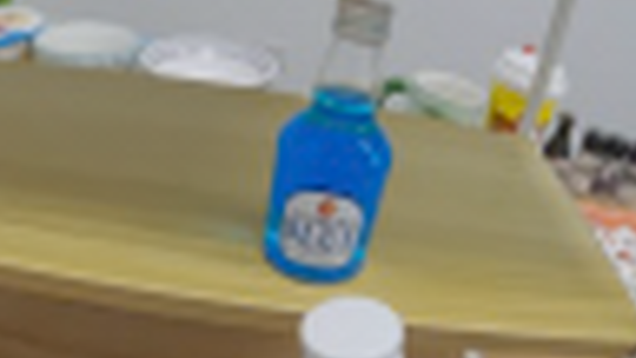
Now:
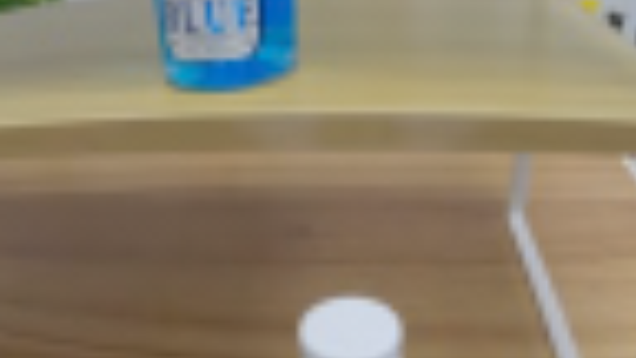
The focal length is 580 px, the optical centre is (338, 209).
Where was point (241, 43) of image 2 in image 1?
[340, 258]
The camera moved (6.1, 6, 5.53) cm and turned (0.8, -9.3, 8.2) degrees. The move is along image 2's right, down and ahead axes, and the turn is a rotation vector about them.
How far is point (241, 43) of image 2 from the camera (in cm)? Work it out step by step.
Match in image 1: (340, 258)
Lens distortion: too large to triangulate
Depth by eye ≈ 14.4 cm
